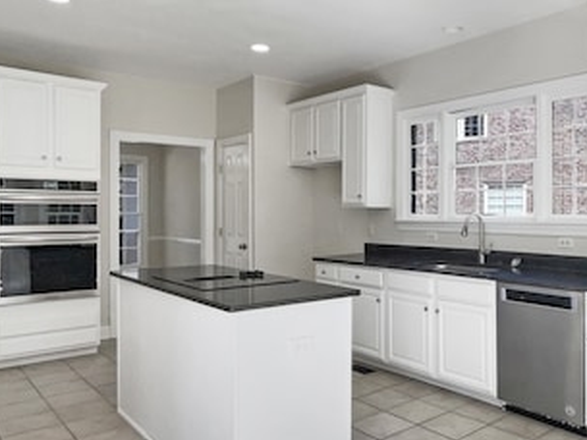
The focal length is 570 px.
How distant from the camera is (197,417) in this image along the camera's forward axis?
2.61 m

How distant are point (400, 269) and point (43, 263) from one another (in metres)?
2.87

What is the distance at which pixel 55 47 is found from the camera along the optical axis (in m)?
5.20

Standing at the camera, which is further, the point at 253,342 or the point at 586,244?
the point at 586,244

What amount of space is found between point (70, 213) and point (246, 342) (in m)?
3.23

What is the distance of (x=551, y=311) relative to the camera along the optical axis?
291cm

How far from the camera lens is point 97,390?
4.24 meters

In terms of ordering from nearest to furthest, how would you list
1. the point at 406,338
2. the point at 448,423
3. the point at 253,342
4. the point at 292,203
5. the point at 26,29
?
the point at 253,342, the point at 448,423, the point at 406,338, the point at 26,29, the point at 292,203

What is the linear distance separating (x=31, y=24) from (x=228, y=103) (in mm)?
1968

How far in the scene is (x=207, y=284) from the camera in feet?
9.62

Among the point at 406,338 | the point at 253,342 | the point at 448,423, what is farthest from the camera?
the point at 406,338

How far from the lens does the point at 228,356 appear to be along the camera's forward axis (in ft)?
7.73

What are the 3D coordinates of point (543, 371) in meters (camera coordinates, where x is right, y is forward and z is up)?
(1.42, 2.96, -0.86)

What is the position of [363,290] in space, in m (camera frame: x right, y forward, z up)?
(0.57, 4.42, -0.56)

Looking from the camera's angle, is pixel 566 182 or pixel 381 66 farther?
pixel 381 66

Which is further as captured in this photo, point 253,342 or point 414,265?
point 414,265

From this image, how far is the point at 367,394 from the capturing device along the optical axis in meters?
3.80

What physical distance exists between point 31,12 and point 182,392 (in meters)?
2.93

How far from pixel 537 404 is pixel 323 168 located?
3.46m

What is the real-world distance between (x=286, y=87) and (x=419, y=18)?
2.15 m

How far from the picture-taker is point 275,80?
5812mm

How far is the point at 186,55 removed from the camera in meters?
5.17

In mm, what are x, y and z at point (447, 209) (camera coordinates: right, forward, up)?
(1236, 4424, 84)
